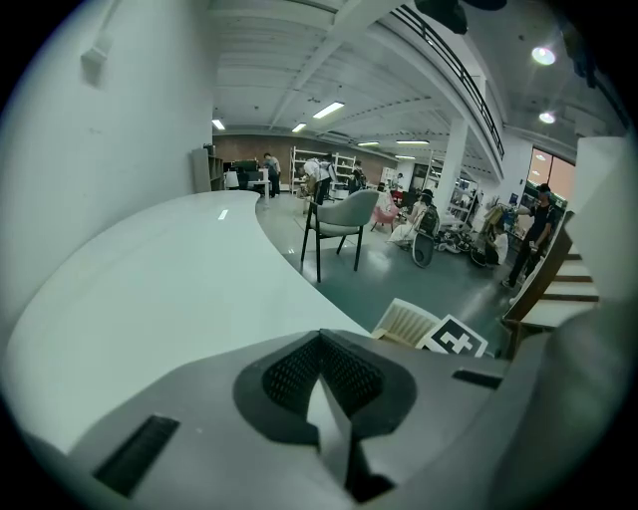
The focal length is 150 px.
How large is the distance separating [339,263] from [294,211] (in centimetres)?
255.2

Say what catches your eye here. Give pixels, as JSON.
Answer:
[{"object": "white table", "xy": [151, 290]}]

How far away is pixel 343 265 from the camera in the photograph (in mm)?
1545

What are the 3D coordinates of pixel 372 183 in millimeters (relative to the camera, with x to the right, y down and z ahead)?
(2175, -2904, 5474)

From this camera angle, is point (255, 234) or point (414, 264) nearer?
point (255, 234)

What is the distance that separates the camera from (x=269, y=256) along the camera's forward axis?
201 millimetres

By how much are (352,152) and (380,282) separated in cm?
572.4

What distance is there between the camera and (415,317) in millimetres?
226

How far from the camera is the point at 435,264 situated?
1787 millimetres

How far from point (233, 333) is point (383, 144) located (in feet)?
22.719

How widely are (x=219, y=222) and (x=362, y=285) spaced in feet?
4.060

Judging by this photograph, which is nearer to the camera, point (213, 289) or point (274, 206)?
point (213, 289)

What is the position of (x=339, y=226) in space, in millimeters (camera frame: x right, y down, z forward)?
(167, -230, 1135)

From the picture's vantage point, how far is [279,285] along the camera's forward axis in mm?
157

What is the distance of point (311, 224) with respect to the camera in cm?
121.6

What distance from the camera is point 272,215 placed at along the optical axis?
323.2 cm

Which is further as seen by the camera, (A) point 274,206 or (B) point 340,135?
(B) point 340,135

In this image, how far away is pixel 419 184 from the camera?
15.728ft
